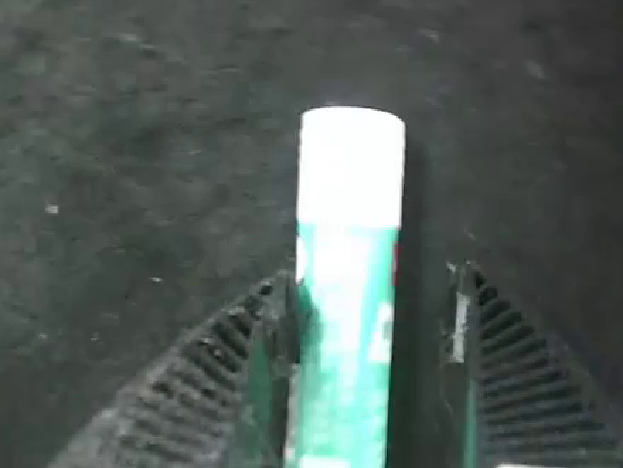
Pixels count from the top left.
Operator: Depth estimate for the glue stick at (347, 192), please. [mm] Answer in a sentence.
Robot: The glue stick at (347, 192) sits about 128 millimeters away.
Operator: Depth estimate for the spot at (109, 170), please. [mm] Answer in a sentence.
Robot: The spot at (109, 170) sits about 146 millimeters away.
Operator: Depth estimate for the spot at (373, 358), please. [mm] Answer in a sentence.
Robot: The spot at (373, 358) sits about 128 millimeters away.
Operator: Depth estimate for the spot at (79, 267), please. [mm] Answer in a sentence.
Robot: The spot at (79, 267) sits about 146 millimeters away.
Operator: Depth estimate for the spot at (87, 73), please. [mm] Answer in a sentence.
Robot: The spot at (87, 73) sits about 147 millimeters away.
Operator: Depth estimate for the spot at (530, 290), please. [mm] Answer in a sentence.
Robot: The spot at (530, 290) sits about 142 millimeters away.
